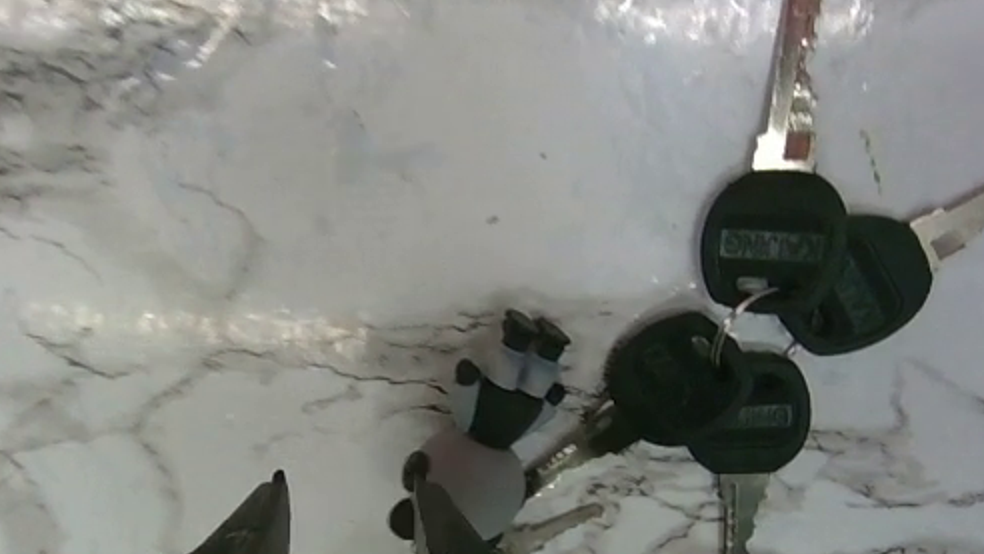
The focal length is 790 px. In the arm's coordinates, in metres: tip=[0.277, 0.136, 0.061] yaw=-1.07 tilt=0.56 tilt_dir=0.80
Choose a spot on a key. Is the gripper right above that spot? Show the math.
Key: pixel (775, 223)
Where the gripper would land: (393, 414)
Error right in the image ~ 0.078 m
Error up in the image ~ 0.049 m
Image right, in the arm's axes = (cos(yaw), sin(yaw)) = (cos(-1.07), sin(-1.07)) = (0.480, -0.877)
Image up, in the arm's axes = (-sin(yaw), cos(yaw)) = (0.877, 0.480)
Move = error right * image right + error up * image up = 0.078 * (0.480, -0.877) + 0.049 * (0.877, 0.480) = (0.080, -0.045) m
Goal = tip + move = (0.277, 0.136) + (0.080, -0.045) = (0.357, 0.091) m
Distance to move = sqrt(0.080**2 + (-0.045)**2) = 0.092 m
Lined up (within 0.02 m)? 0.092 >= 0.02, so no
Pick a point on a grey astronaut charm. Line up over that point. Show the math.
Grey astronaut charm: pixel (509, 393)
Where the gripper would land: (393, 414)
Error right in the image ~ 0.028 m
Error up in the image ~ 0.011 m
Image right, in the arm's axes = (cos(yaw), sin(yaw)) = (cos(-1.07), sin(-1.07)) = (0.480, -0.877)
Image up, in the arm's axes = (-sin(yaw), cos(yaw)) = (0.877, 0.480)
Move = error right * image right + error up * image up = 0.028 * (0.480, -0.877) + 0.011 * (0.877, 0.480) = (0.023, -0.019) m
Goal = tip + move = (0.277, 0.136) + (0.023, -0.019) = (0.300, 0.117) m
Distance to move = sqrt(0.023**2 + (-0.019)**2) = 0.030 m
Already lined up (within 0.02 m)? 0.030 >= 0.02, so no
